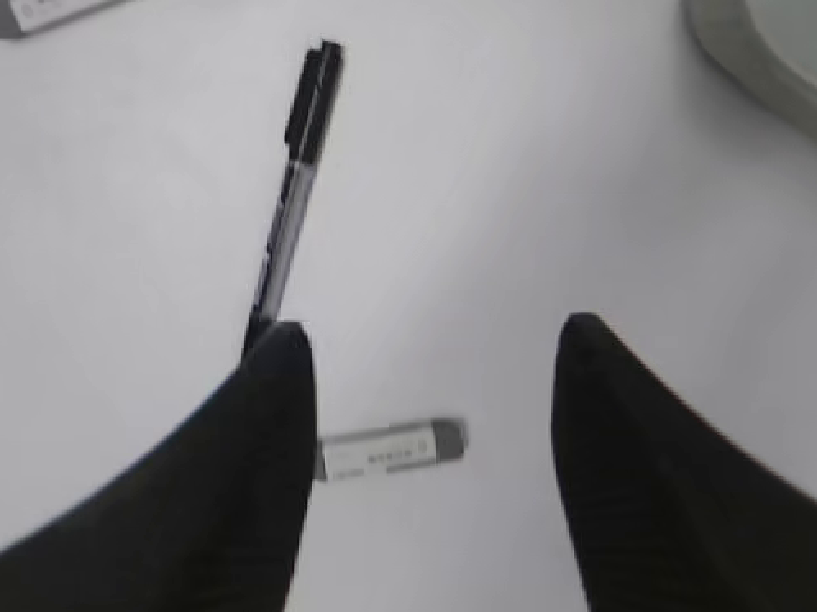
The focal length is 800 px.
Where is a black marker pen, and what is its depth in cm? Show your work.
Pixel: (291, 196)
Edge pixels: (257, 336), (328, 41)
Size in pixels = sqrt((328 - 257)^2 + (336 - 41)^2) = 303 px
True size ≈ 11.7 cm
Distance from the camera = focal length * true size / size in pixels = 800 * 11.7 / 303 = 30.9 cm
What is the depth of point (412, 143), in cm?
31.5
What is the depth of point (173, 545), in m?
0.067
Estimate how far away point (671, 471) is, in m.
0.079
